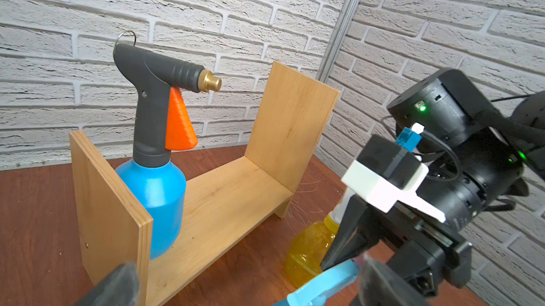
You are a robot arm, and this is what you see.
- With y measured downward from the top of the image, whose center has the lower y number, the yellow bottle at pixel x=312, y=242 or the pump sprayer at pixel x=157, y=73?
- The pump sprayer
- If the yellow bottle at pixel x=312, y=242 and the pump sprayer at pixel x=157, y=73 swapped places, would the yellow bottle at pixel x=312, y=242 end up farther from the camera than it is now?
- No
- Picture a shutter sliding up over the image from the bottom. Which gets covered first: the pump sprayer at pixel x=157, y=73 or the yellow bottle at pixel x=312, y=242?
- The yellow bottle
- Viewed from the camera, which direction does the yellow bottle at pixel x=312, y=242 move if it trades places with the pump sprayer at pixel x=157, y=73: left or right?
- Left
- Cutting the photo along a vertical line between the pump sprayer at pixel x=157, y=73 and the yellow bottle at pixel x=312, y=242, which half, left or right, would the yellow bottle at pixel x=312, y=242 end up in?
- Right
